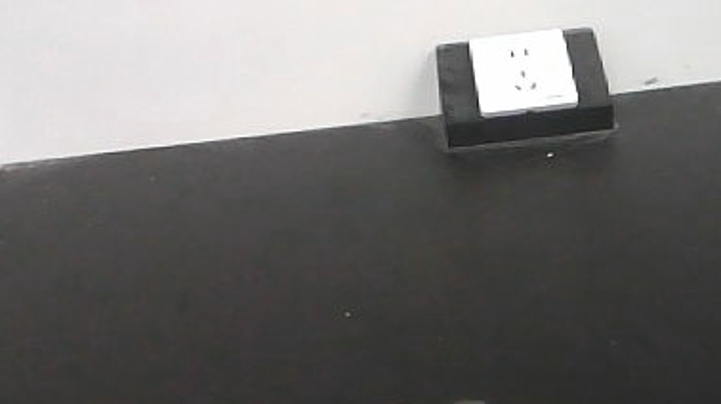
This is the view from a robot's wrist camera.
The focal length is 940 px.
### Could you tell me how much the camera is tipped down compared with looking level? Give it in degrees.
25°.

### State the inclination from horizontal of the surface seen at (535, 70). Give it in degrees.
31°.

